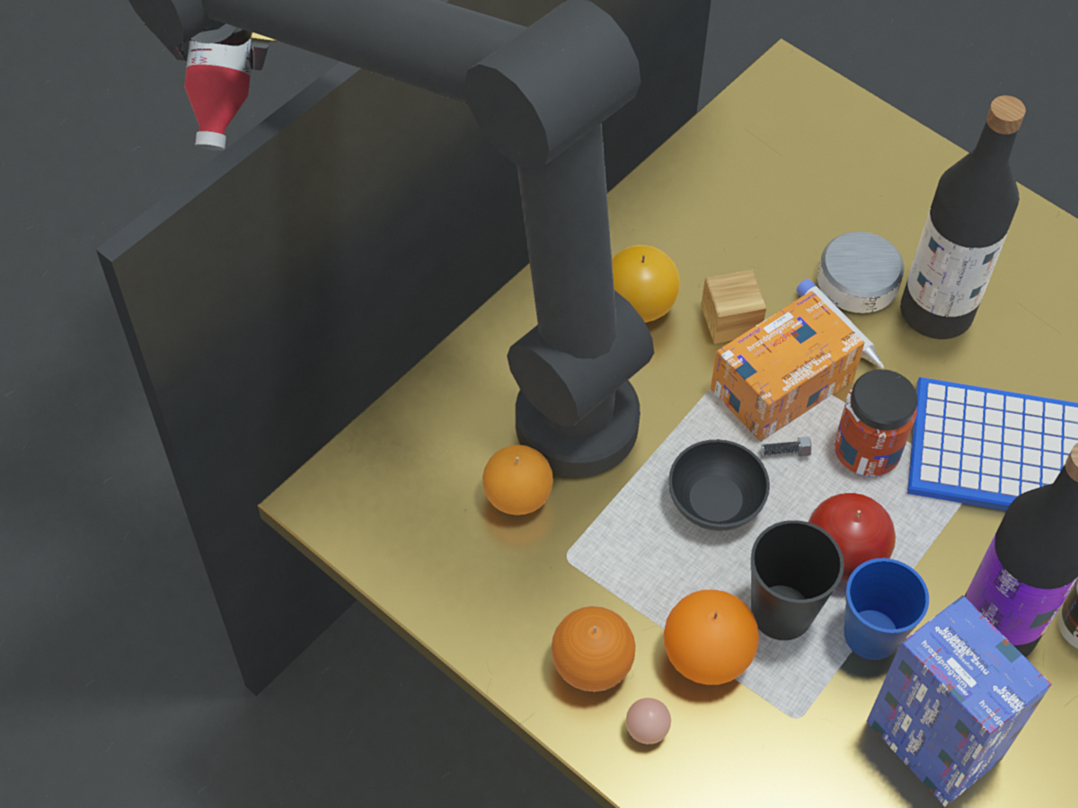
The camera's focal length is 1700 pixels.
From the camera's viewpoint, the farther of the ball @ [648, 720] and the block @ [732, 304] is the block.
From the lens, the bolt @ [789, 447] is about 1.64 meters away.
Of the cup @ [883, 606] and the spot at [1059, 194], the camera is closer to the cup @ [883, 606].
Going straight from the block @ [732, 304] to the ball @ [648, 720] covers 0.44 meters.
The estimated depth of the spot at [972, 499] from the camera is 1.61 meters.
